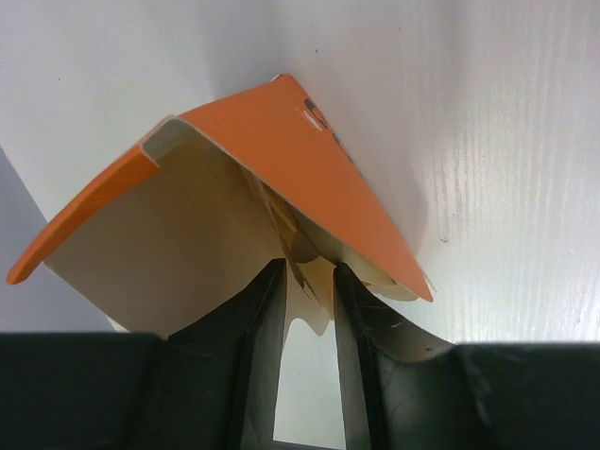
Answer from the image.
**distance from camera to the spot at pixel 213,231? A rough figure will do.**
From the lens, the spot at pixel 213,231 is about 0.15 metres away.

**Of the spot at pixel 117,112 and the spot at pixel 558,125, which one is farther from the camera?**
From the camera's viewpoint, the farther of the spot at pixel 558,125 and the spot at pixel 117,112 is the spot at pixel 117,112.

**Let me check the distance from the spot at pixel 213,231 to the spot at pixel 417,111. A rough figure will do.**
The distance separating the spot at pixel 213,231 and the spot at pixel 417,111 is roughly 0.11 metres.

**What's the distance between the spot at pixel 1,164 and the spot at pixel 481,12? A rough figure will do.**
Measured in 3D, the distance from the spot at pixel 1,164 to the spot at pixel 481,12 is 0.32 metres.

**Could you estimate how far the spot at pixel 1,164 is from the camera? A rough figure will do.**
As far as I can tell, the spot at pixel 1,164 is 0.27 metres from the camera.

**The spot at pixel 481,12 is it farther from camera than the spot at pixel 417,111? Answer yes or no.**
No.

